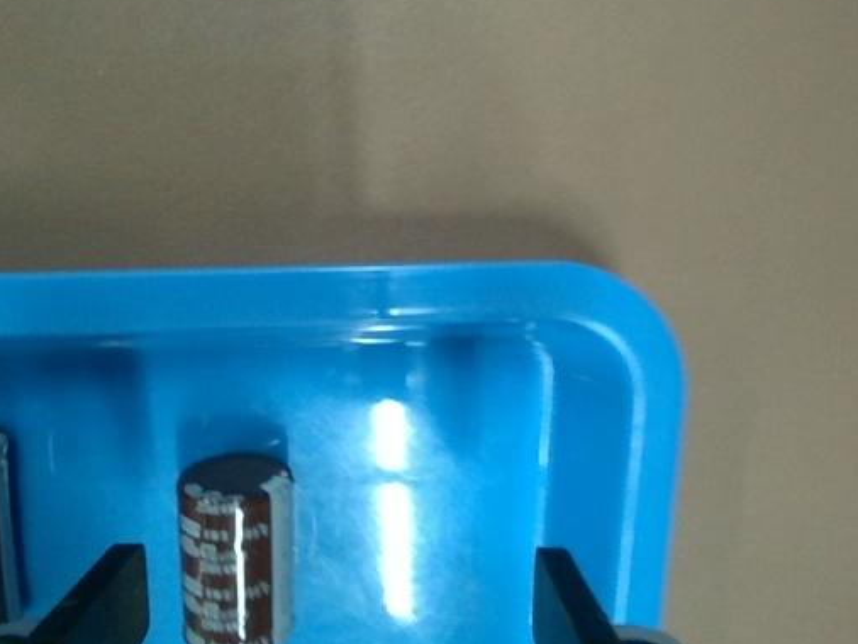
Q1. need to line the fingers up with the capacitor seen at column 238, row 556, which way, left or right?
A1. left

